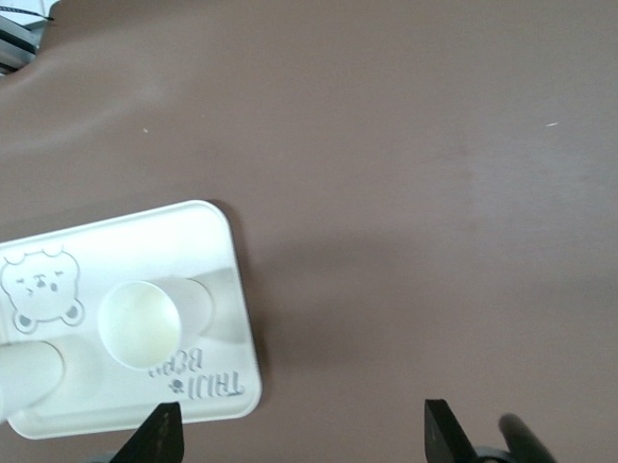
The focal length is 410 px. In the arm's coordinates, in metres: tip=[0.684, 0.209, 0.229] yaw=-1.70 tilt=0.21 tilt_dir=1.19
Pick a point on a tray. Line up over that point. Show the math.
Tray: pixel (227, 267)
Going straight down, the gripper lands at: (365, 304)
Gap right in the image ≈ -0.137 m
Gap up in the image ≈ 0.034 m
Image right, in the arm's axes = (cos(yaw), sin(yaw)) = (cos(-1.70), sin(-1.70)) = (-0.129, -0.992)
Image up, in the arm's axes = (-sin(yaw), cos(yaw)) = (0.992, -0.129)
Move = gap right × image right + gap up × image up = -0.137 × (-0.129, -0.992) + 0.034 × (0.992, -0.129) = (0.051, 0.132) m
Goal = tip + move = (0.684, 0.209) + (0.051, 0.132) = (0.735, 0.341) m
Length of the move = √(0.051² + 0.132²) = 0.142 m
Lined up already (within 0.02 m)? 0.142 ≥ 0.02, so no
